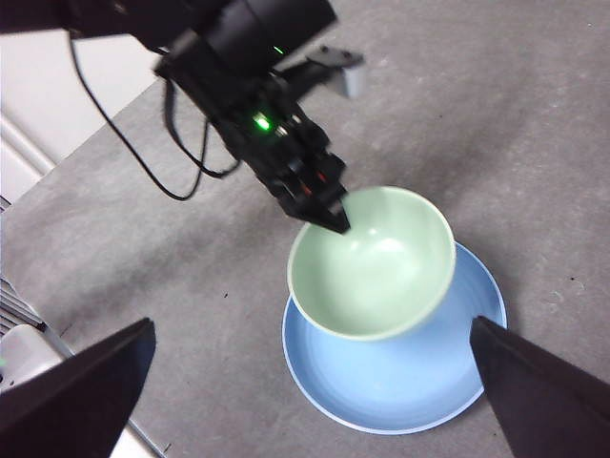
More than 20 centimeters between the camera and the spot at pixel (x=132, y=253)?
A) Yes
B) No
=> A)
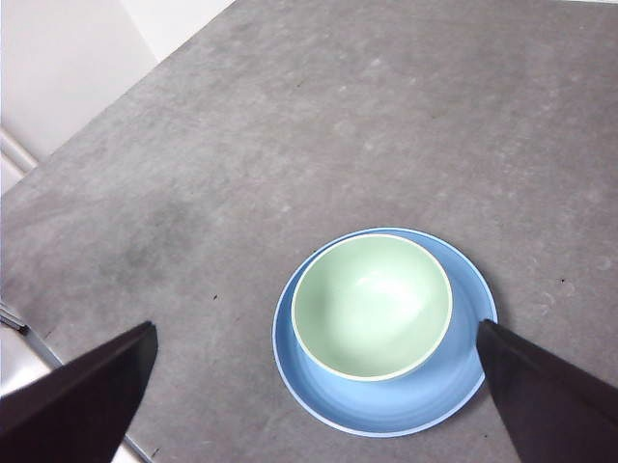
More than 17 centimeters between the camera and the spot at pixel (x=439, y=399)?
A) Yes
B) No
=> A)
